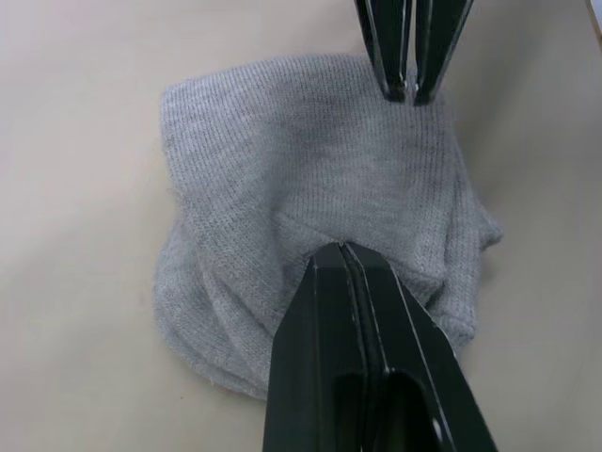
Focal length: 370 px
<question>Now determine: the spot at column 594, row 65 or the spot at column 216, row 132, which is farther from the camera?</question>
<answer>The spot at column 594, row 65</answer>
<question>Determine whether the spot at column 501, row 126 is positioned farther from the camera than the spot at column 241, row 256. True or false?</question>
<answer>True</answer>
<question>Is the socks at column 309, row 207 less than 13 cm from the camera? True or false?</question>
<answer>True</answer>
<question>How much distance separates the camera from the spot at column 242, row 133 in cm?</question>
<answer>10.0 cm</answer>
<question>Distance of the spot at column 261, row 150 from the lens in cm?</question>
<answer>10.0 cm</answer>
